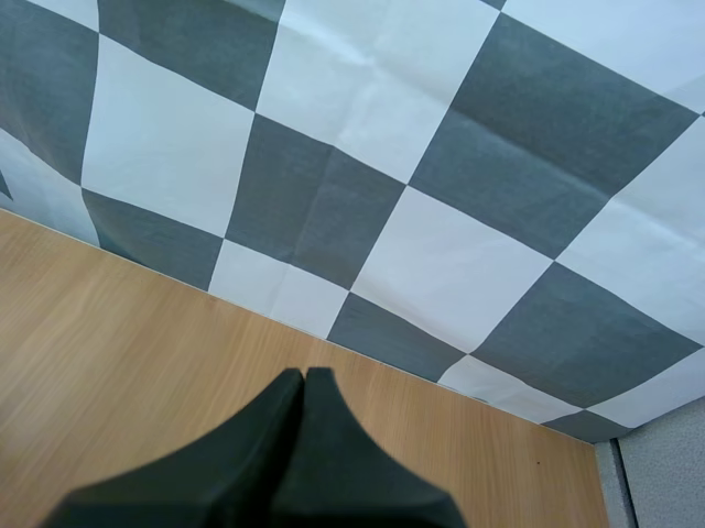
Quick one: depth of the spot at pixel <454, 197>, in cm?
approximately 39.2 centimetres
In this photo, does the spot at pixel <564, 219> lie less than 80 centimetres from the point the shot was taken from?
yes
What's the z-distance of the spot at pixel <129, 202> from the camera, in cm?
approximately 47.0 centimetres
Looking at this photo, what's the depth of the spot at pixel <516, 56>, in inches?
approximately 12.2 inches
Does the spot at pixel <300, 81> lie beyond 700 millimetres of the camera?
no
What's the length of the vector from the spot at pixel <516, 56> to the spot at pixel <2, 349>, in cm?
approximately 51.8 centimetres
